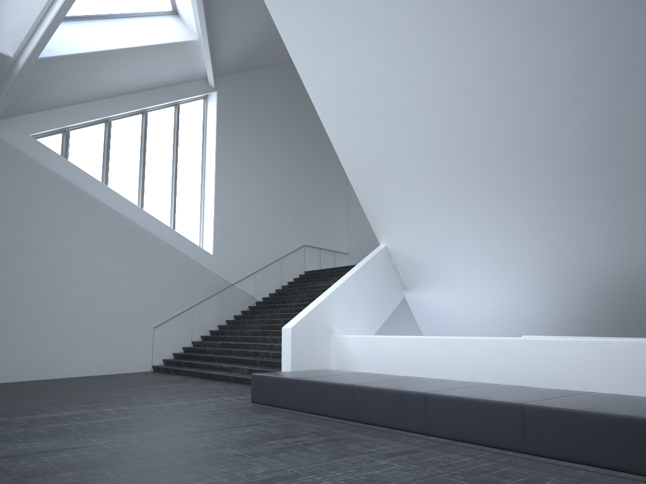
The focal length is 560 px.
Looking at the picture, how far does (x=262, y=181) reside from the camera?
2144cm

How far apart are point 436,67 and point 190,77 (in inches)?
428

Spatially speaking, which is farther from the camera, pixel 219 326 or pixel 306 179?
pixel 306 179

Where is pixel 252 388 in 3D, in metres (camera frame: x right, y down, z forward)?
(-1.08, 2.24, 8.53)

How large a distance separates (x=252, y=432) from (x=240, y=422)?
30.3 inches

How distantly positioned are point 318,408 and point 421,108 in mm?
6572

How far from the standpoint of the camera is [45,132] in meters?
14.8

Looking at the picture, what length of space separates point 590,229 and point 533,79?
11.2 ft

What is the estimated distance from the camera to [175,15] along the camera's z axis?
54.8 ft

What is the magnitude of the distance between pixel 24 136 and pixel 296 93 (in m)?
12.3

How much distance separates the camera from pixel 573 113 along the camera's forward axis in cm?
901

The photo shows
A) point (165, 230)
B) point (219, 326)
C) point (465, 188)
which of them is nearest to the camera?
point (465, 188)

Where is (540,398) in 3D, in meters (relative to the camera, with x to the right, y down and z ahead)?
(2.13, 1.53, 5.48)

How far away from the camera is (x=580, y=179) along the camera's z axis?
9973 mm

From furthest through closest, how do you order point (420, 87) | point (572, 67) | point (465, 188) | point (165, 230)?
point (165, 230), point (465, 188), point (420, 87), point (572, 67)

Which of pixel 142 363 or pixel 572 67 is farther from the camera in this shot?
pixel 142 363

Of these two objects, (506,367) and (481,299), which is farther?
(481,299)

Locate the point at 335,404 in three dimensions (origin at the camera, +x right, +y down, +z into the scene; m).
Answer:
(0.15, 2.05, 7.05)

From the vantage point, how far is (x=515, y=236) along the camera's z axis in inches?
488

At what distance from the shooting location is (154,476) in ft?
15.8

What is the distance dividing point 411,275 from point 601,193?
7.93 m

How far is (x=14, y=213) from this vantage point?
13.6 m

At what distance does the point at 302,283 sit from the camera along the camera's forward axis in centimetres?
2146
